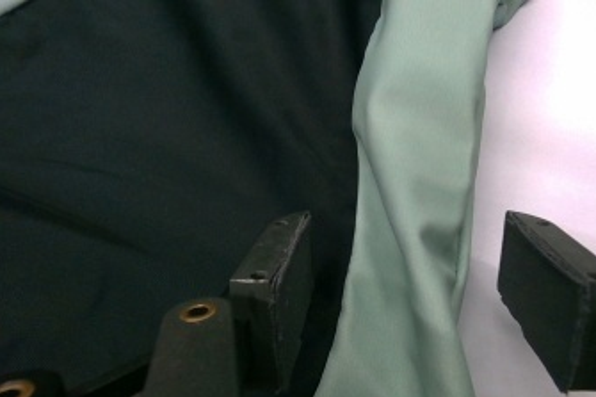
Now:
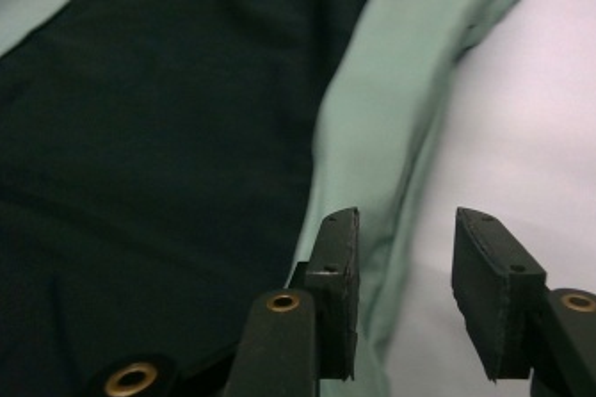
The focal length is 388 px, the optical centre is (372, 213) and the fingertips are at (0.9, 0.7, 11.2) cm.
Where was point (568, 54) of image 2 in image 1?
out of view
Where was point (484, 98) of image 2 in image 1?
[516, 91]
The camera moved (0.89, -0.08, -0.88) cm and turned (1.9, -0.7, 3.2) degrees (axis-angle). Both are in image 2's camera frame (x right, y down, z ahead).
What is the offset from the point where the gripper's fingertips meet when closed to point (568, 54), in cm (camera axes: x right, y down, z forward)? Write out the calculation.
Same point in image 1: out of view, so can't triangulate
Depth by eye ≈ 17.7 cm
Right of the camera = (x - centre x) · depth / focal length = (568 - 372) · 17.7 / 388 = 8.9 cm
Down from the camera = (y - centre y) · depth / focal length = (54 - 213) · 17.7 / 388 = -7.3 cm
Offset = (right, down, depth) - fingertips = (8.9, -7.3, 17.7) - (0.9, 0.7, 11.2) = (8.0, -8.0, 6.5) cm
Between the fingers? no
